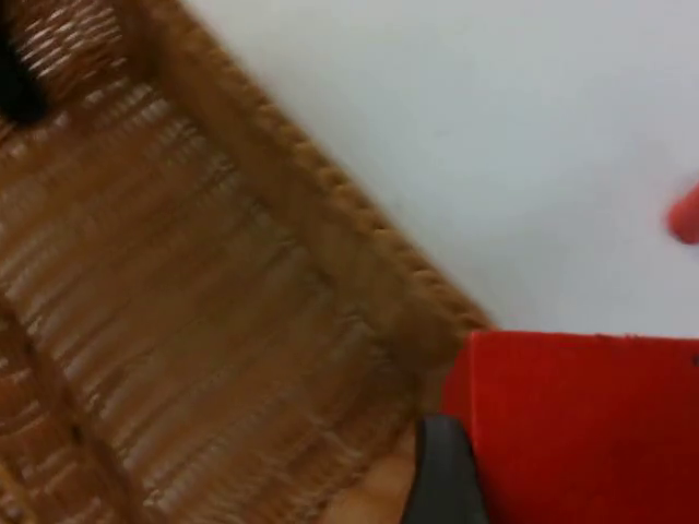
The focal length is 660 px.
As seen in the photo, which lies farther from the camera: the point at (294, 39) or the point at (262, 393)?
The point at (294, 39), it's more distant.
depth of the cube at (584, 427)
Its depth is about 4.2 in.
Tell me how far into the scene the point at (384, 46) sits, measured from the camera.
The depth is 17.7 in.
